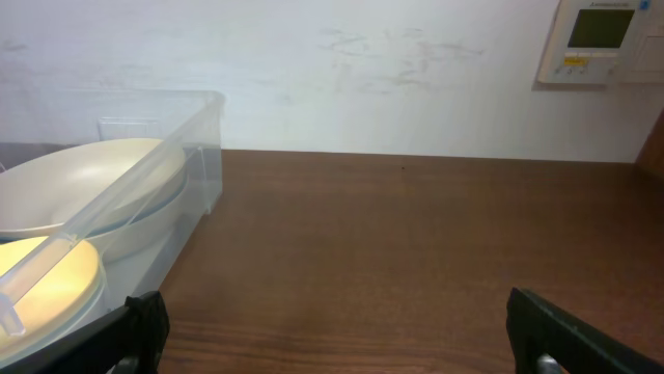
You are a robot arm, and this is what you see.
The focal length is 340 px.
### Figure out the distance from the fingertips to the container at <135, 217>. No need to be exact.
26 cm

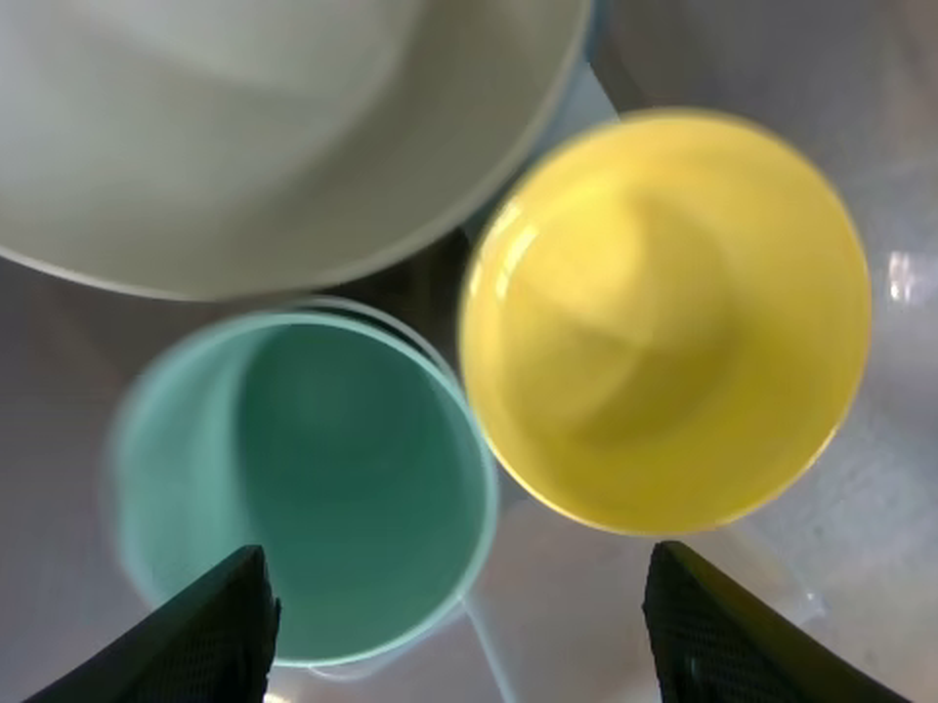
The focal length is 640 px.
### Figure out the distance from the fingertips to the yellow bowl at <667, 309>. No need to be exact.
15 cm

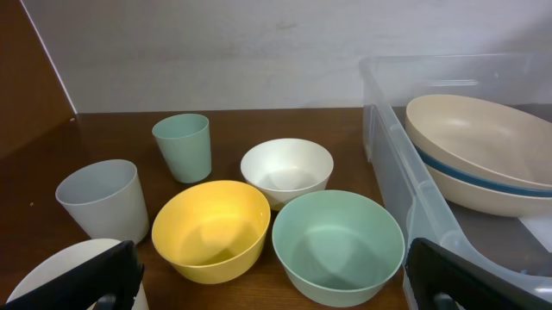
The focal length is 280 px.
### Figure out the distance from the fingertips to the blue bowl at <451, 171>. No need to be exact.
27 cm

